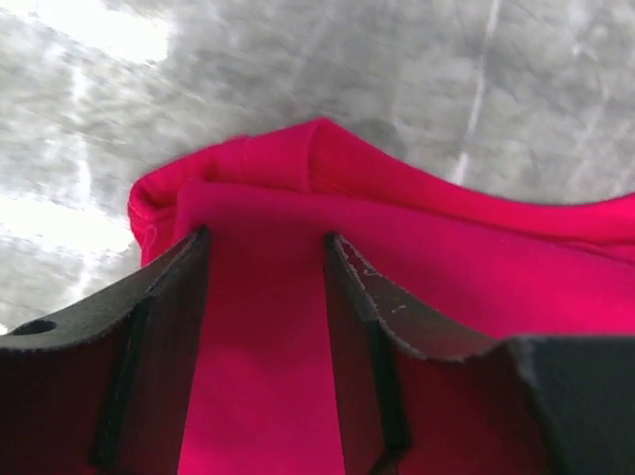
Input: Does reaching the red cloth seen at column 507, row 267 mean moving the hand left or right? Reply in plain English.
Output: Relative to the gripper, the red cloth seen at column 507, row 267 is on the right.
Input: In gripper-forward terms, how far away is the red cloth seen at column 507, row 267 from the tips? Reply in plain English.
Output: The along-axis distance from the fingertips to the red cloth seen at column 507, row 267 works out to 0.6 centimetres.
